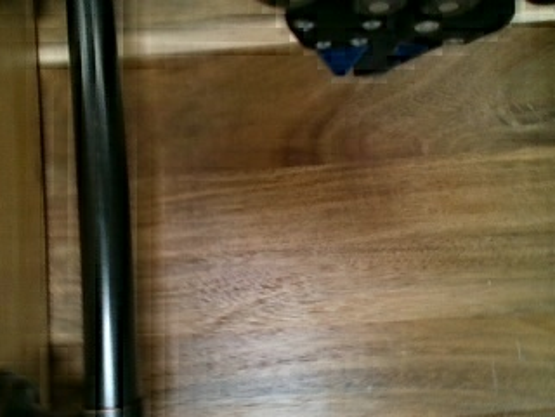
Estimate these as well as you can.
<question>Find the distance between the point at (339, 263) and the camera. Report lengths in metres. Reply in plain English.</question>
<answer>The point at (339, 263) sits 0.287 metres from the camera.</answer>
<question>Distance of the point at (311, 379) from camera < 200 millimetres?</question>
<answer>no</answer>
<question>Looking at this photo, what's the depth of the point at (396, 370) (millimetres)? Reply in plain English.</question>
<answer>The camera sees the point at (396, 370) at a depth of 279 millimetres.</answer>
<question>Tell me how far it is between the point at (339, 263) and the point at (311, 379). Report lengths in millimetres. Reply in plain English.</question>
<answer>Measured in 3D, the distance from the point at (339, 263) to the point at (311, 379) is 61 millimetres.</answer>
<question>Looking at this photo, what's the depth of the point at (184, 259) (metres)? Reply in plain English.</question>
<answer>From where the picture was taken, the point at (184, 259) is about 0.286 metres away.</answer>
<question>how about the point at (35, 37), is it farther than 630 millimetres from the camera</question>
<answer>no</answer>
